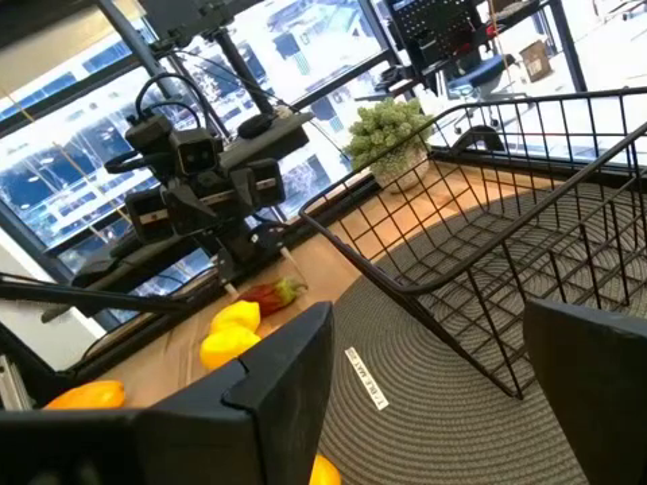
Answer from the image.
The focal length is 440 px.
The straight-line distance between the gripper tips and the yellow lemon @ 231,341 is 0.431 m.
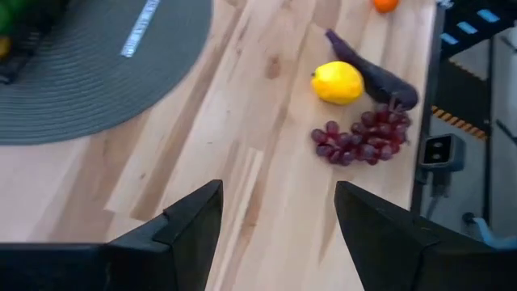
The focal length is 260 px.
The straight-line distance between the gripper tips and the yellow lemon @ 338,83 is 0.244 m.
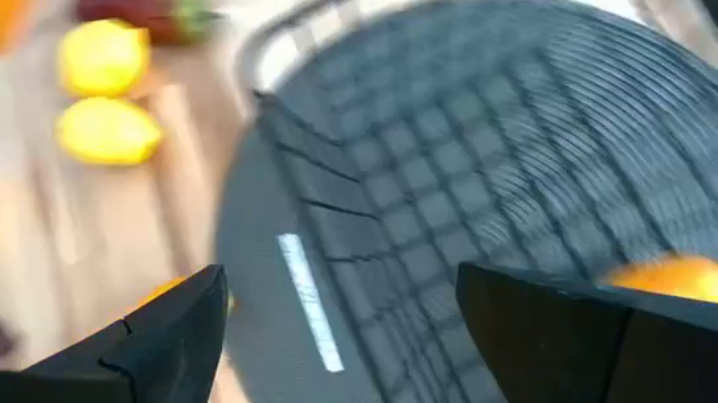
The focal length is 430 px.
The straight-line distance between the gripper tips and the yellow lemon @ 109,134 is 0.260 m.
